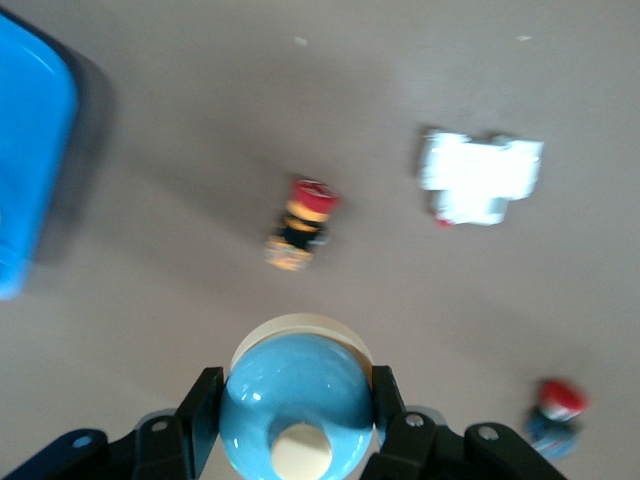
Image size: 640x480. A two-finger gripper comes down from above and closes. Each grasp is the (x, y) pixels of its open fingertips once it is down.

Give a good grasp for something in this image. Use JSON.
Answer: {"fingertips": [[274, 209], [333, 237]]}

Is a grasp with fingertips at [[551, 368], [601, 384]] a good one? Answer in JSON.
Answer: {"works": false, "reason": "misses"}

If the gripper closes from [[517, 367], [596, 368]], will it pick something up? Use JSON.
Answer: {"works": false, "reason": "misses"}

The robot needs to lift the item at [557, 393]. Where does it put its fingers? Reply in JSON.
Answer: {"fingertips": [[524, 410], [580, 417]]}

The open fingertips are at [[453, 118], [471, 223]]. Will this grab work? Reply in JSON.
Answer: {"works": true}

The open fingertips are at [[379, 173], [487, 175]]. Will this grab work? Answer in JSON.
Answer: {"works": false, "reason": "finger_hits_object"}

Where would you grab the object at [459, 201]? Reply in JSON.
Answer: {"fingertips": [[460, 121], [472, 223]]}

